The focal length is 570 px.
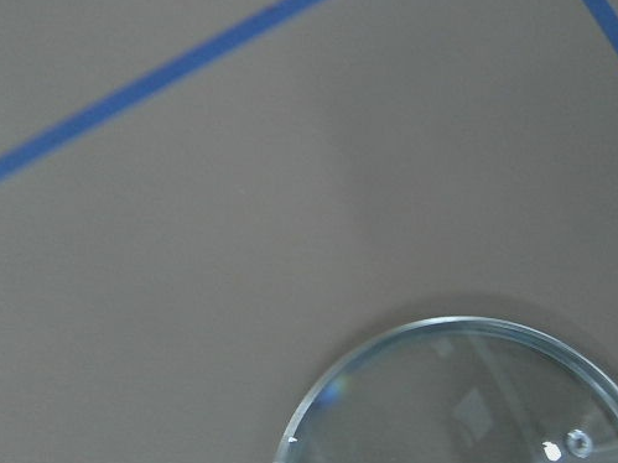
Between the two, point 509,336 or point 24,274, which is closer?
point 509,336

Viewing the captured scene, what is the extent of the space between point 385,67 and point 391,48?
0.010m

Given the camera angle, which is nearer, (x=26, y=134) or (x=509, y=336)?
(x=509, y=336)

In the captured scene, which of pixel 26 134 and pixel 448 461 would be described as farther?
pixel 26 134

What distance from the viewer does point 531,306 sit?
0.917 feet

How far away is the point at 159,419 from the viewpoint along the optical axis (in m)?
0.287

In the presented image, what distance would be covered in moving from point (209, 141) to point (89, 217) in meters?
0.071

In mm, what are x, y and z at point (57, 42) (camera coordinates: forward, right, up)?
(298, -129, 97)

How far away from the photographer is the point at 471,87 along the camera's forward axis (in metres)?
0.286

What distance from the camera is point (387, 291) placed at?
283 millimetres

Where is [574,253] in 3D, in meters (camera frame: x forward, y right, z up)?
(0.280, 0.131, -0.011)

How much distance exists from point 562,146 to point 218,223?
0.177 m

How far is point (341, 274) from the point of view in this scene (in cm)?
28.5

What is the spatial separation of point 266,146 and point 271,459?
15.4 centimetres

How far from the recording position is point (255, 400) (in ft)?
0.934

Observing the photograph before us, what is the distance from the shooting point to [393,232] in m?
0.285

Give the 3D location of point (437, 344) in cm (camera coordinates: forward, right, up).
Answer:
(27.5, 6.2, -5.4)

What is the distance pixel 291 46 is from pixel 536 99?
0.417ft

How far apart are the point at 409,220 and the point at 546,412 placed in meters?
0.111

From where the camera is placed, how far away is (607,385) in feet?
0.871

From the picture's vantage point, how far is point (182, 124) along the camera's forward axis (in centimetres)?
29.3
